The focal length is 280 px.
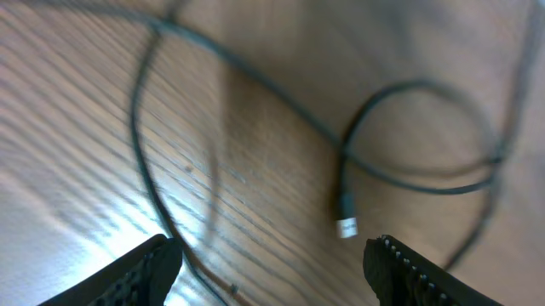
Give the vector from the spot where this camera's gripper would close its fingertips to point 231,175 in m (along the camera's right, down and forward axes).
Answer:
(-0.027, -0.019, 0.085)

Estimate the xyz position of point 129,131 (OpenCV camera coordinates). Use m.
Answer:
(-0.088, -0.013, 0.168)

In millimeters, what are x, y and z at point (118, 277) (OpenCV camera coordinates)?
(-37, 29, 65)

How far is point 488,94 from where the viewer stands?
0.685 feet

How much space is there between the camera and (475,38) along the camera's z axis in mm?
203

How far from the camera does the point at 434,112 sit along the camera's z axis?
7.96 inches

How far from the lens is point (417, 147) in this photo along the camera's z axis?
0.202m

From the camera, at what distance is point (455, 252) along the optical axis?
216 millimetres

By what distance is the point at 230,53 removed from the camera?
0.174 metres

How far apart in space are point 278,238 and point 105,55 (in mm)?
158

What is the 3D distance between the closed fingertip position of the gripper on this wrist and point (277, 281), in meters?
0.112

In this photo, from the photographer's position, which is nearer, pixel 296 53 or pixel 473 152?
pixel 296 53

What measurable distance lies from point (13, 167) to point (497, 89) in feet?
1.088

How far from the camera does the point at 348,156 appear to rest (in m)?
0.193

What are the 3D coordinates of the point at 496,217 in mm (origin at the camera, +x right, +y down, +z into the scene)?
(178, 51, 220)

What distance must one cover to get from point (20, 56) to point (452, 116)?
11.11 inches

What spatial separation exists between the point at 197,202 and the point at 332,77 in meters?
0.122

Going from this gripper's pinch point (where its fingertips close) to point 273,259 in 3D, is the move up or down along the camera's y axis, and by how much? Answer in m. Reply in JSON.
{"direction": "down", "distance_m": 0.040}

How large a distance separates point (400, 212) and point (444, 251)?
51 mm

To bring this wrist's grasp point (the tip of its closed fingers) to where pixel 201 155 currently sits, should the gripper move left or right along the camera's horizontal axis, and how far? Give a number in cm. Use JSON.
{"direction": "left", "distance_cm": 4.6}

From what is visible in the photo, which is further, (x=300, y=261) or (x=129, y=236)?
(x=300, y=261)

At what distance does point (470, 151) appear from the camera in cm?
21.0

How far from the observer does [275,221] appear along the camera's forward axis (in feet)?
0.617

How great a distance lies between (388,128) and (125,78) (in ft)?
0.577
